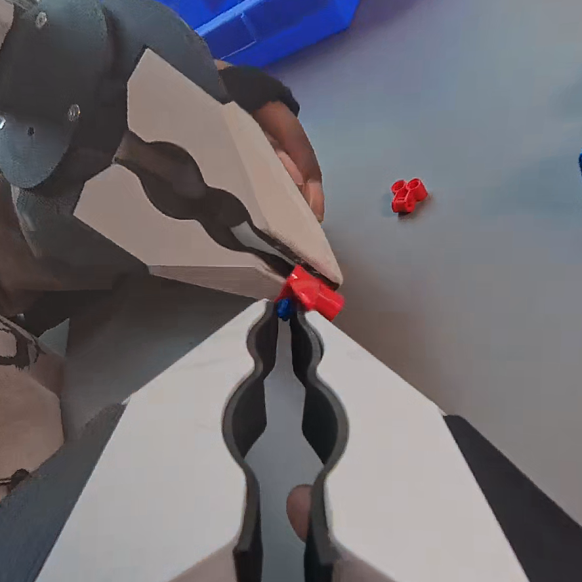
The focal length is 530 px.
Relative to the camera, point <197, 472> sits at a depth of 78 mm.
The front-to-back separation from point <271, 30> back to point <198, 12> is 131 mm.
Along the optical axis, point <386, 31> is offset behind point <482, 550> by 303 mm.
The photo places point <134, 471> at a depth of 79 mm.
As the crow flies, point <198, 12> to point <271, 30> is 169 mm.
